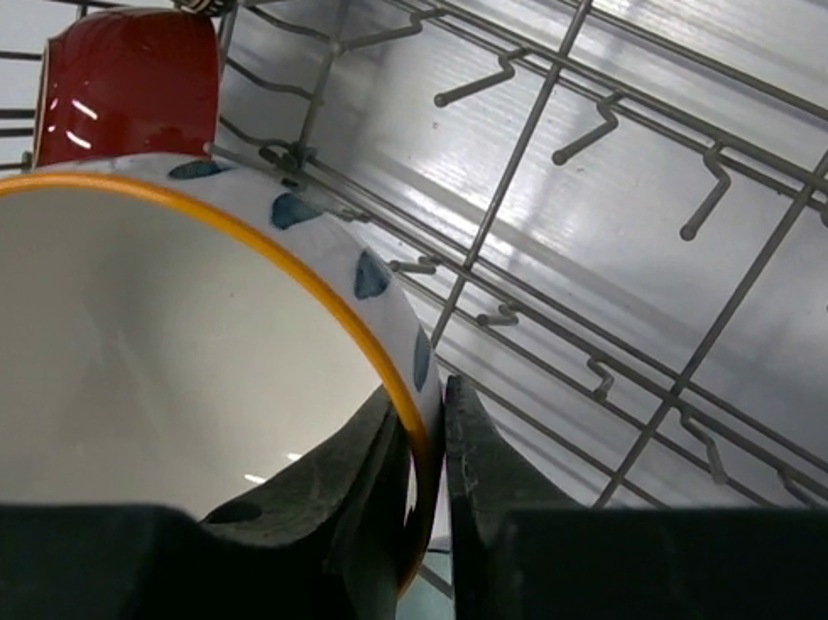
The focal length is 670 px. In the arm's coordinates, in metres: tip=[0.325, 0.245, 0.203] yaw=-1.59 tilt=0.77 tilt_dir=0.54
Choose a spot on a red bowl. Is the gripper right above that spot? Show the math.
Red bowl: pixel (125, 81)
Going straight down, the gripper lands at: (627, 260)
Gap right in the picture ≈ -0.187 m
Gap up in the picture ≈ 0.077 m
Picture right, in the arm's axes = (cos(yaw), sin(yaw)) = (cos(-1.59), sin(-1.59)) = (-0.019, -1.000)
Picture up, in the arm's axes = (-sin(yaw), cos(yaw)) = (1.000, -0.019)
Move = gap right × picture right + gap up × picture up = -0.187 × (-0.019, -1.000) + 0.077 × (1.000, -0.019) = (0.081, 0.186) m
New position = tip + move = (0.325, 0.245) + (0.081, 0.186) = (0.406, 0.431) m
Distance to move = √(0.081² + 0.186²) = 0.203 m
Lined up (within 0.02 m)? 0.203 ≥ 0.02, so no
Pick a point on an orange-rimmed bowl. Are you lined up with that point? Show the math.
Orange-rimmed bowl: pixel (151, 343)
Going straight down, the gripper lands at: (627, 260)
Gap right in the picture ≈ -0.071 m
Gap up in the picture ≈ 0.004 m
Picture right, in the arm's axes = (cos(yaw), sin(yaw)) = (cos(-1.59), sin(-1.59)) = (-0.019, -1.000)
Picture up, in the arm's axes = (-sin(yaw), cos(yaw)) = (1.000, -0.019)
Move = gap right × picture right + gap up × picture up = -0.071 × (-0.019, -1.000) + 0.004 × (1.000, -0.019) = (0.005, 0.071) m
New position = tip + move = (0.325, 0.245) + (0.005, 0.071) = (0.330, 0.316) m
Distance to move = √(0.005² + 0.071²) = 0.071 m
Lined up (within 0.02 m)? 0.071 ≥ 0.02, so no
